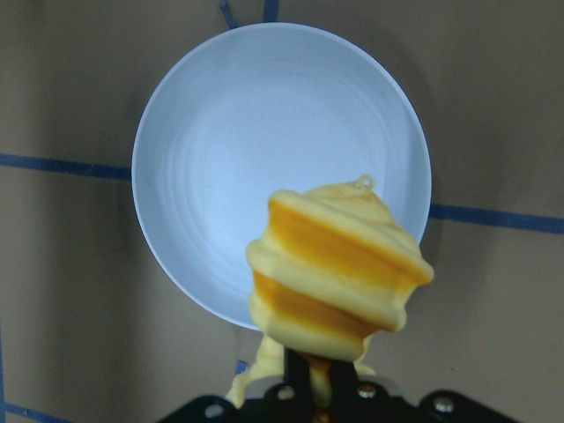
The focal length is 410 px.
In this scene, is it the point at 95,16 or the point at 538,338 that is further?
the point at 95,16

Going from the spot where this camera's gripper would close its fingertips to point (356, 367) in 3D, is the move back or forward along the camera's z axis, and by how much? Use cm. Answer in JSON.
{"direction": "back", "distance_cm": 1.9}

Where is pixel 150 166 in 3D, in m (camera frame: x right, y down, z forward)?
(-0.094, -0.031, 0.290)

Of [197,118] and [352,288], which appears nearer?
[352,288]

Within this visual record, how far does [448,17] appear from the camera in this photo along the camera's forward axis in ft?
0.821

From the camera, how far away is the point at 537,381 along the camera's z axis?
276 mm

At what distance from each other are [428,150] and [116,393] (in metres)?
0.323

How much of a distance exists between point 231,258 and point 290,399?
20.2 cm

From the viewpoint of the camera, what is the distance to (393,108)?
9.84 inches

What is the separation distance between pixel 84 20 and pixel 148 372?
28.2 centimetres

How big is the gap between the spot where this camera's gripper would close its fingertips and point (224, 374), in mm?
194

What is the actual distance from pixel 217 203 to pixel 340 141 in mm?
100

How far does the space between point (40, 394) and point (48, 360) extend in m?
0.038

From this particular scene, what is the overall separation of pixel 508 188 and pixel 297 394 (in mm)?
212

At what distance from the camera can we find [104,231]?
1.085ft

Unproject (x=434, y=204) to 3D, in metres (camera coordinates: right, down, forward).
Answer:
(0.100, -0.004, 0.272)

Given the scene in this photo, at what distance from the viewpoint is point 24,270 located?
0.355 m

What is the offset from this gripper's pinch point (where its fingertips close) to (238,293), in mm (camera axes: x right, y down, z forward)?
(-45, 2, 142)

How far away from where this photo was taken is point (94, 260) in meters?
0.337

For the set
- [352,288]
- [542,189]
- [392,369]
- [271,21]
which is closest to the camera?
[352,288]

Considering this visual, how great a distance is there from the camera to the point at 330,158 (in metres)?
0.280

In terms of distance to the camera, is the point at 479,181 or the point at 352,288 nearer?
the point at 352,288

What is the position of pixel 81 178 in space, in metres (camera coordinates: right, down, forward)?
(-0.161, -0.026, 0.327)

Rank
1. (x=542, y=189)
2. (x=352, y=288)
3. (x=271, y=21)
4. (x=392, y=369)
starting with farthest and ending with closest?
(x=392, y=369)
(x=271, y=21)
(x=542, y=189)
(x=352, y=288)

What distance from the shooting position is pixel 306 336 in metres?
0.134

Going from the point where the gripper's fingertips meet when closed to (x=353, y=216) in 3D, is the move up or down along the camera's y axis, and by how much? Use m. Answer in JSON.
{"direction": "up", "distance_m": 0.056}

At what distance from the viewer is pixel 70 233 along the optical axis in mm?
338
